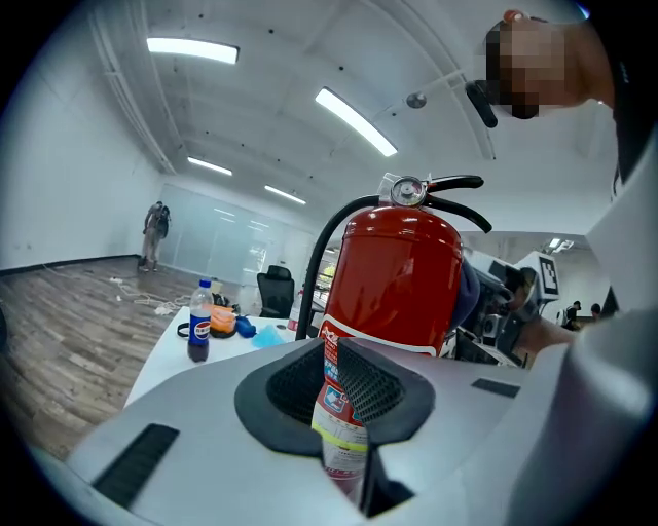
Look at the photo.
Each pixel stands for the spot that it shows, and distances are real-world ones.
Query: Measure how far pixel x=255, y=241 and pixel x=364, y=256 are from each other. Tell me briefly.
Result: The Euclidean distance from pixel x=255, y=241 to pixel x=364, y=256 measures 17 ft.
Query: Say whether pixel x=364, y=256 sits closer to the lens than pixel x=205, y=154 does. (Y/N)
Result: Y.
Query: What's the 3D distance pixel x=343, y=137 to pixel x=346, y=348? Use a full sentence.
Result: Measured point to point, pixel x=343, y=137 and pixel x=346, y=348 are 12 ft apart.
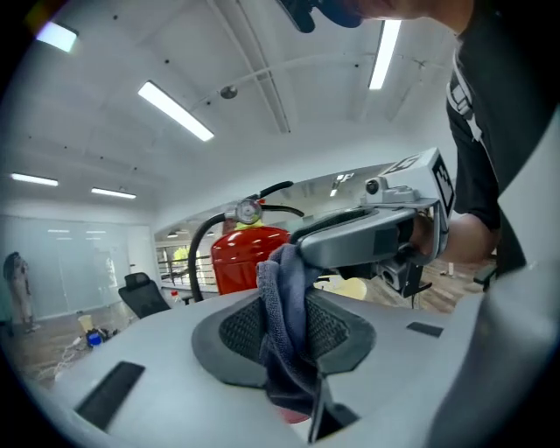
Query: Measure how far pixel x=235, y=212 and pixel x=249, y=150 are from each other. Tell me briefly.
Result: The Euclidean distance from pixel x=235, y=212 to pixel x=249, y=150 measures 10 ft.
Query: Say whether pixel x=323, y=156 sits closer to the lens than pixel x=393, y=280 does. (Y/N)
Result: N.
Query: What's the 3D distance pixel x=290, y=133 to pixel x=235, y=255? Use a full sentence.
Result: Measured point to point, pixel x=290, y=133 and pixel x=235, y=255 are 11 ft apart.
